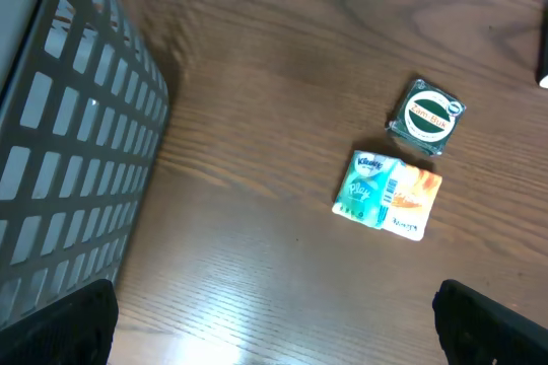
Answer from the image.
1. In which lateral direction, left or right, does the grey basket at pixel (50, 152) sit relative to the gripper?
left
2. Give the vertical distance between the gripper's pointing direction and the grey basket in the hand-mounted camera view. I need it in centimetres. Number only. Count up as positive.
0.9
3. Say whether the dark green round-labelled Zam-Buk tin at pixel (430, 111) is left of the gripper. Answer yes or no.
no
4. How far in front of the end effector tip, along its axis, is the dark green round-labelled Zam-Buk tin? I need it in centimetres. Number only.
28.8
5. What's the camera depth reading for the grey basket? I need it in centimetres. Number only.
17.7
